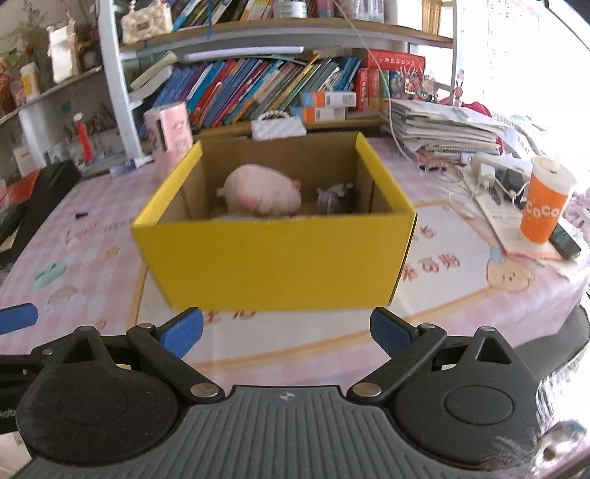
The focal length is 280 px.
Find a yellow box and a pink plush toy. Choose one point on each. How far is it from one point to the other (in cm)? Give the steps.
Yellow box: pixel (336, 261), depth ≈ 23.1 cm
Pink plush toy: pixel (257, 190), depth ≈ 34.7 cm
Gap in the image plane ≈ 11.5 cm
Depth gap = 34.7 − 23.1 = 11.6 cm
Distance = √(gap in the image plane² + depth gap²) = √(11.5² + 11.6²) = 16.3 cm
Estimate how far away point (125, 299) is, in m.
0.302
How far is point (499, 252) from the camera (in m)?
0.324
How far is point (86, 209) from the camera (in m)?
0.497
